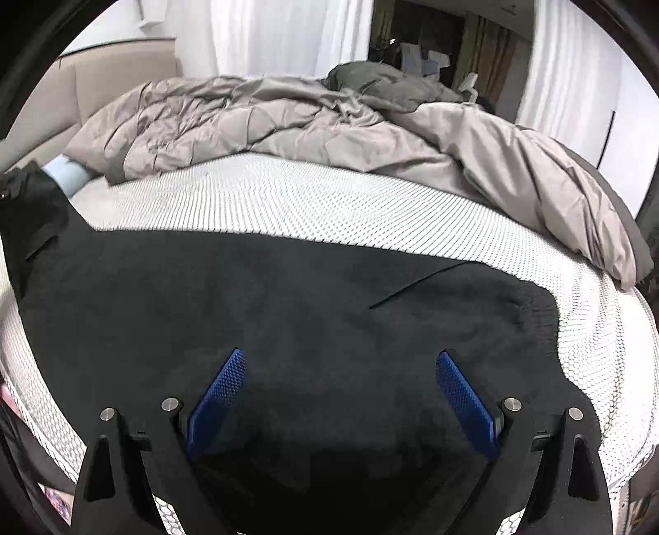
- Give me the range from the camera to the crumpled grey duvet @ <329, 124>.
- 21.8 inches
- Compute the depth of the white patterned mattress @ <288, 198> in camera coordinates.
- 15.6 inches
- Is point <130, 274> more distant from the camera than 3 inches?
- Yes
- Depth reading at point <229, 139>?
- 22.0 inches
- Am I right that point <370, 108> is closer to the camera than point <314, 208>, or not?
- No
- How far is the crumpled grey duvet @ <329, 124> located from the white patterned mattress @ <288, 198>?
- 12.2 inches
- Can you tell me whether point <233, 124> or point <244, 237> is closer to the camera?
- Point <244, 237>
